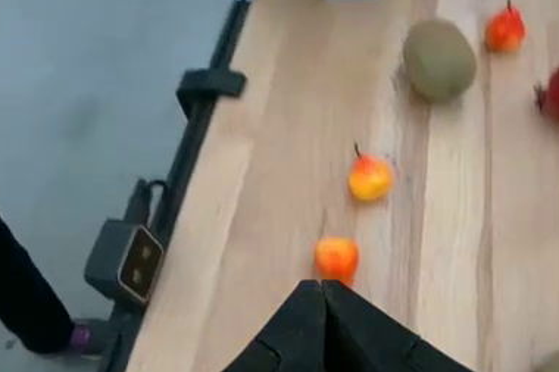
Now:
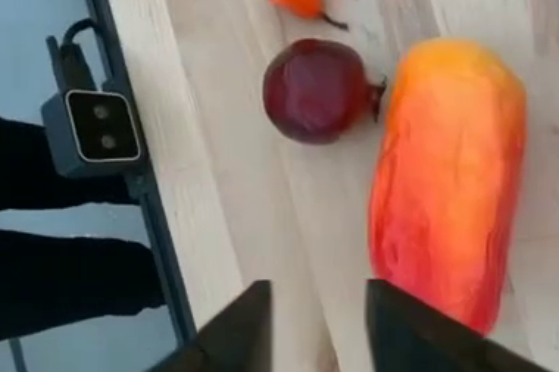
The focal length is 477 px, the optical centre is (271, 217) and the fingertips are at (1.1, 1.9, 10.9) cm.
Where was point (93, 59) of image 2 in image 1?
[152, 210]
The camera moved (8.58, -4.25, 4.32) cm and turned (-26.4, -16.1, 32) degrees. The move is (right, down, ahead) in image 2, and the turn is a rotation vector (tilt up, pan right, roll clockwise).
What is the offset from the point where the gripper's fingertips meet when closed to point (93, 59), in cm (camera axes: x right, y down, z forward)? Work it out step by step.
In image 1: (152, 210)
Lens distortion: small
Without the rotation = (152, 210) rotated by (26.4, 16.1, -32) degrees = (231, 21)
Shift in x = 231 - 93 = 138 px
Pixels from centre = 231 - 271 = -40 px
Depth = (focal length * move right - pixels from centre * move ahead) / shift = (477 * 8.58 - (-40) * 4.32) / 138 = (4092.66 - (-172.8)) / 138 = 4265.46 / 138 = 30.9 cm
Right of the camera ≈ -11.6 cm
Down from the camera ≈ -10.4 cm
From the fingertips = (right, down, depth) - fingertips = (-11.6, -10.4, 30.9) - (1.1, 1.9, 10.9) = (-12.7, -12.3, 20.0) cm
Between the fingers? no
